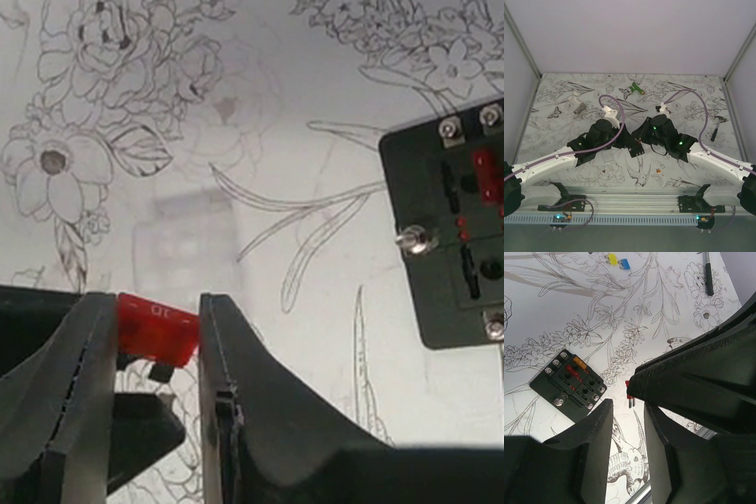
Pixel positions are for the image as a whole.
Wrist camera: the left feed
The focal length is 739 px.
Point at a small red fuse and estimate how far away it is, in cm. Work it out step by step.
Location: (160, 327)
Edges: (146, 360), (162, 305)
Span in the image = √((162 − 146)² + (360 − 305)²) = 57 px
Real span ≈ 1.2 cm
Depth = focal length × real span / span in the image = 739 × 1.2 / 57 = 15.6 cm
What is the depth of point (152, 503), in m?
0.390
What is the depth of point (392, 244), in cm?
29.3
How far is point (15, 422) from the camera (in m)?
0.082
